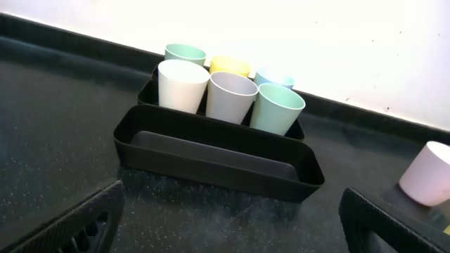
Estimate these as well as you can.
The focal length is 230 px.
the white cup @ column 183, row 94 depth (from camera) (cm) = 33.6
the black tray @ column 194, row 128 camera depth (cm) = 33.9
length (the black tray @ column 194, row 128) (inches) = 10.8
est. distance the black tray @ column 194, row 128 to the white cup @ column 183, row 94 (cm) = 5.3
